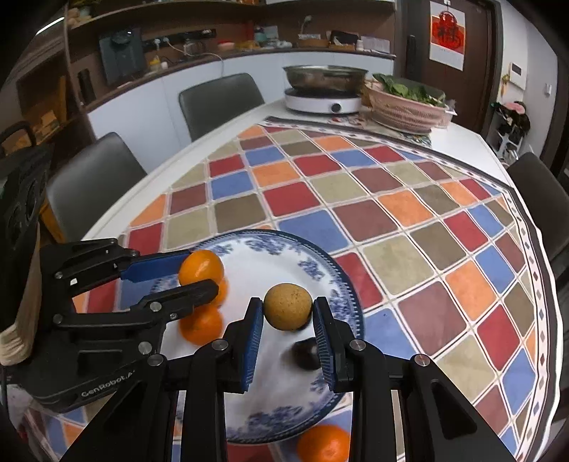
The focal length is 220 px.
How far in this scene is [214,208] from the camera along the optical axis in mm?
306

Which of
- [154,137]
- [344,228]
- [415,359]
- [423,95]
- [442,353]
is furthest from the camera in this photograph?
[154,137]

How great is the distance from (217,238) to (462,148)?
0.696m

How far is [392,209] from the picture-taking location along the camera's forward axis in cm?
28.2

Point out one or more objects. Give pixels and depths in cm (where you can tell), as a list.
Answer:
- dark plum (306, 352): 15.2 cm
- checkered tablecloth (408, 227): 25.9 cm
- tan round fruit (288, 306): 11.2 cm
- orange (323, 444)

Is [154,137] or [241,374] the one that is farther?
[154,137]

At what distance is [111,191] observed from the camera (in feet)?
1.860

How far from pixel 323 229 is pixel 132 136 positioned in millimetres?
943

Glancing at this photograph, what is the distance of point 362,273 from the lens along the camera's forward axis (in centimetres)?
22.1

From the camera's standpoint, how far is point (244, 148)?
0.432 m

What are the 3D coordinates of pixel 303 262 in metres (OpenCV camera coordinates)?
(0.016, 0.018, 0.224)

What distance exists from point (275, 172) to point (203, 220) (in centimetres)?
14.5

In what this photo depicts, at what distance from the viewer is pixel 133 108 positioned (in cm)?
62.4

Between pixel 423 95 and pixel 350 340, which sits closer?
pixel 350 340

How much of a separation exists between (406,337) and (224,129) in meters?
0.613

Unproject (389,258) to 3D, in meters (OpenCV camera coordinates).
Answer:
(0.115, 0.016, 0.230)

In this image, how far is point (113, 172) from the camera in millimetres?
558

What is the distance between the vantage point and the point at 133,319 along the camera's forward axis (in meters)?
0.086
